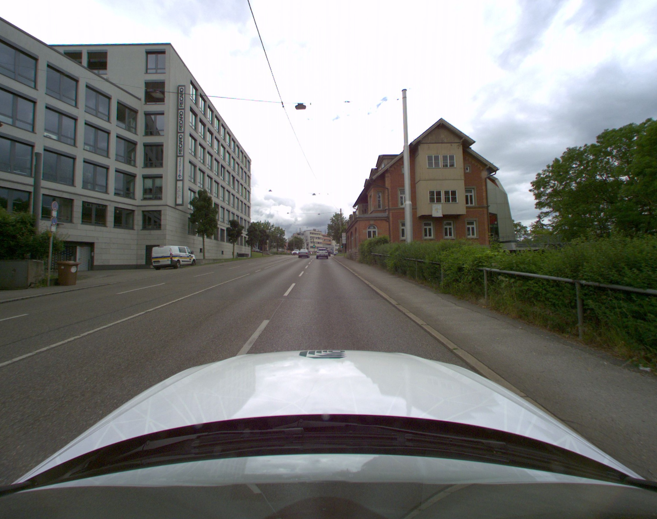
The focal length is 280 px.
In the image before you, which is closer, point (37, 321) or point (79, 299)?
point (37, 321)

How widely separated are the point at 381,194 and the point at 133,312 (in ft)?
87.2

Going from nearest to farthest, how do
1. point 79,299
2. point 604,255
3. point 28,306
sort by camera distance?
point 604,255 → point 28,306 → point 79,299

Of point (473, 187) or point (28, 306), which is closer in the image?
point (28, 306)

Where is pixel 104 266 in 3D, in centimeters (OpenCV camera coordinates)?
(-2071, 64, 2510)

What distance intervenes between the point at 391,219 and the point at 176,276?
2031cm

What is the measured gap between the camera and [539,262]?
5.53m

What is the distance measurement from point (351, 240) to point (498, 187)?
21.2 metres

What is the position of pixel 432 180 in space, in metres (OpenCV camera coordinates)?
(10.14, -7.75, 27.63)

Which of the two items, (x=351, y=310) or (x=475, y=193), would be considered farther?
(x=475, y=193)

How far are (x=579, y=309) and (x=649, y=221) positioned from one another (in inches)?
2029

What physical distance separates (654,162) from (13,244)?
4554 centimetres

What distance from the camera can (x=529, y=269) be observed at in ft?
18.7

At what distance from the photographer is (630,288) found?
148 inches

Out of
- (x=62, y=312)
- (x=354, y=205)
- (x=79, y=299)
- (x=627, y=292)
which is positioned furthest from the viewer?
(x=354, y=205)

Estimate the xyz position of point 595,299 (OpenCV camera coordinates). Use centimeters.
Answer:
(393, 57, 434)

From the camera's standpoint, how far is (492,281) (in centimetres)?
705

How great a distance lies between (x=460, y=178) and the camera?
27.7m

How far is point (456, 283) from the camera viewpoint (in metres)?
7.95

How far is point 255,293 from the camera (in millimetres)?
9271

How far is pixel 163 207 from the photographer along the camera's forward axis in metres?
28.1

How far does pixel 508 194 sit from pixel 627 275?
40596 mm

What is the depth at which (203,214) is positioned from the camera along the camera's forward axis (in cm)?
3133
